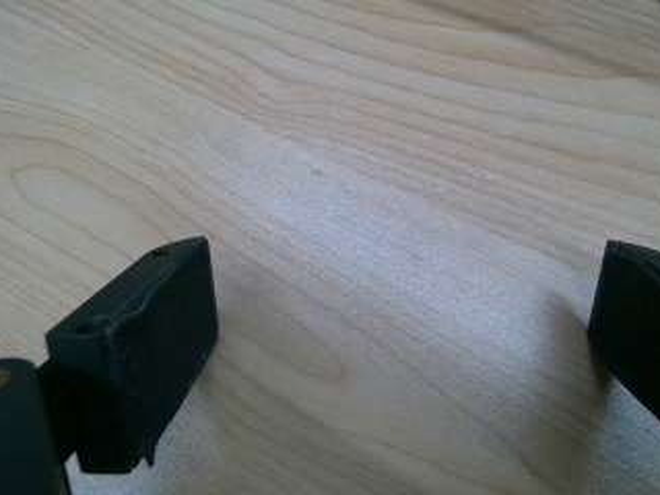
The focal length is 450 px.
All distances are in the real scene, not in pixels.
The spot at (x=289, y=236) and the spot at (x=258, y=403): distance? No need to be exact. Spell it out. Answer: four centimetres
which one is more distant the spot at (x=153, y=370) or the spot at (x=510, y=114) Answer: the spot at (x=510, y=114)
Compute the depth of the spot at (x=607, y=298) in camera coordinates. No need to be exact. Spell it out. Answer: eight centimetres
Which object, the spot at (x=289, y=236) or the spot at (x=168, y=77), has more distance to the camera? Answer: the spot at (x=168, y=77)
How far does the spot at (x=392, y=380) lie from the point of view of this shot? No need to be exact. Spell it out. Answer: nine centimetres
